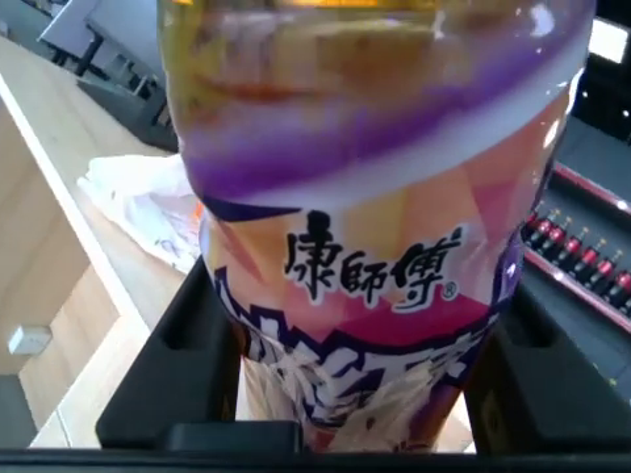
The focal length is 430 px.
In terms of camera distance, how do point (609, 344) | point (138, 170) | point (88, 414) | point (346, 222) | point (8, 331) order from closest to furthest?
1. point (346, 222)
2. point (88, 414)
3. point (138, 170)
4. point (8, 331)
5. point (609, 344)

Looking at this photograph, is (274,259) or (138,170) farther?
(138,170)

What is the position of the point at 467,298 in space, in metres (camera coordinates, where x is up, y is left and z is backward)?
(-0.010, -0.025, -0.070)

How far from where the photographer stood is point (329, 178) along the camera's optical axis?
0.057 metres

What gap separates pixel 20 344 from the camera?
1162mm

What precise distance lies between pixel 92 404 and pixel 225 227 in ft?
1.310

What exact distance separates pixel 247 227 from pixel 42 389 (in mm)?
1467

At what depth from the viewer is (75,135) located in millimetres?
673

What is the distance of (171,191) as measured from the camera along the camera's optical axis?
62.9 cm

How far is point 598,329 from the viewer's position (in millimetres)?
1693

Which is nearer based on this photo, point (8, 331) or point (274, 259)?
point (274, 259)

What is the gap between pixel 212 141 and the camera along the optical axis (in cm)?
6.0

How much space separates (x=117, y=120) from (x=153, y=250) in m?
0.564

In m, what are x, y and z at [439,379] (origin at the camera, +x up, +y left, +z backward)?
(-0.027, -0.023, -0.081)

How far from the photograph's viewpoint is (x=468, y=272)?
0.221ft

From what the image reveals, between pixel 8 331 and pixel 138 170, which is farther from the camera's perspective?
pixel 8 331

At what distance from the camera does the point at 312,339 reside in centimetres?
7.2

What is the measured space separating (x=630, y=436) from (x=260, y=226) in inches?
2.49

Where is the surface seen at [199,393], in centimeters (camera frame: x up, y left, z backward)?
(-2.6, 1.9, -7.1)

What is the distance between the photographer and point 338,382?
0.077m

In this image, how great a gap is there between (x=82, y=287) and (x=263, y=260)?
130.5 cm

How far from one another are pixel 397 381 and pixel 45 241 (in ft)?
4.008

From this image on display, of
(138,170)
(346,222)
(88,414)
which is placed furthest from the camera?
(138,170)
